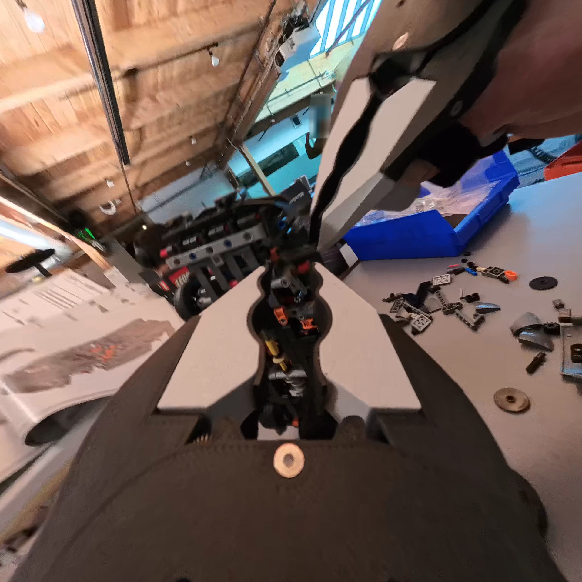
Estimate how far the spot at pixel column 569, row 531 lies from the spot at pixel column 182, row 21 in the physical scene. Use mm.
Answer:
I get 4764 mm.
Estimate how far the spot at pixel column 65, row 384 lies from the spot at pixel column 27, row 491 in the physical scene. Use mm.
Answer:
I get 97 mm.
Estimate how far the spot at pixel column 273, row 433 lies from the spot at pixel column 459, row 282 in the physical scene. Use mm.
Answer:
I get 360 mm.
